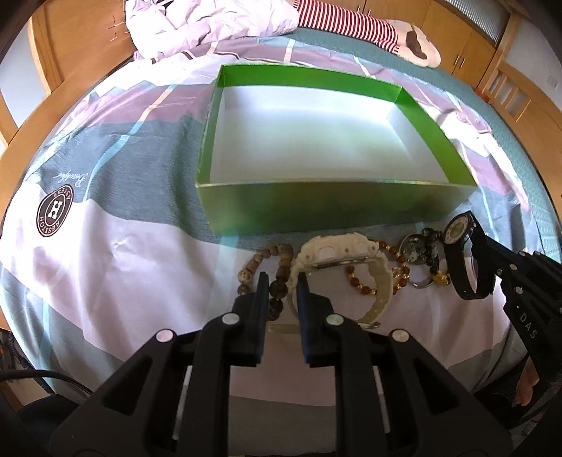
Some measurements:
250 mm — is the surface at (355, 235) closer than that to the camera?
yes

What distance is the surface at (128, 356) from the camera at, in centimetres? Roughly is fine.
12

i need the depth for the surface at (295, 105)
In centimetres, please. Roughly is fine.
28

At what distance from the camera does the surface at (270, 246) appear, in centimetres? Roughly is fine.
19

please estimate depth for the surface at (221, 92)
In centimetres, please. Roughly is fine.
22

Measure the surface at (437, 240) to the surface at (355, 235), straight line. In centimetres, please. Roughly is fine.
18

